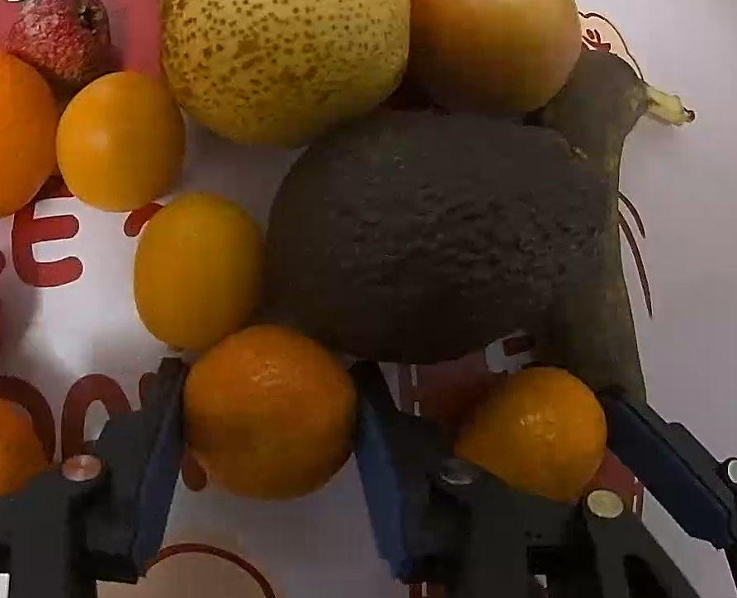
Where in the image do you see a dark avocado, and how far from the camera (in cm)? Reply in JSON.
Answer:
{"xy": [438, 233], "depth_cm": 9.6}

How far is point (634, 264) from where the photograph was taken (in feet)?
0.58

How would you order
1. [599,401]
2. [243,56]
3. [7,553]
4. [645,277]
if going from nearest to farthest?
[7,553] < [243,56] < [599,401] < [645,277]

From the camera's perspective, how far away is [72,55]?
0.10 m

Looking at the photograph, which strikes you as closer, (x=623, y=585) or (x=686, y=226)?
(x=623, y=585)

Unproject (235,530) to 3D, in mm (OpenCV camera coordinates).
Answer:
(-33, 64, 125)

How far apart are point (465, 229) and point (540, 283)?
0.081ft

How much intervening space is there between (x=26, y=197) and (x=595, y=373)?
0.531 feet

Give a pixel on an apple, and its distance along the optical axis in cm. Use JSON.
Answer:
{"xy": [492, 6], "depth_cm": 10.9}

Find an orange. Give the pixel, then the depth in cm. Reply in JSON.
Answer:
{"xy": [269, 414], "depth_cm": 9.8}

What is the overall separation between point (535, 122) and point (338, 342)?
3.56 inches

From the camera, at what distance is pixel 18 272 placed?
11.5 cm

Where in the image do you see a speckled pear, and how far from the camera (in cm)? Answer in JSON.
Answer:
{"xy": [281, 2], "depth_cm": 8.3}

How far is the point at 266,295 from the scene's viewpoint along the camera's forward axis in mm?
115

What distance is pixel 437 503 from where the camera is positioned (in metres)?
0.08

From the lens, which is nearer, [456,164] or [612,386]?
[456,164]

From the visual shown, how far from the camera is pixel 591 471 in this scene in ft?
0.40

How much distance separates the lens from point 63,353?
11.7 centimetres

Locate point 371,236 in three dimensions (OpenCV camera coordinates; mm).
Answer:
(1, -12, 95)

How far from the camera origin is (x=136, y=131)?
0.10m

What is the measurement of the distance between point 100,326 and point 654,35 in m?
0.28
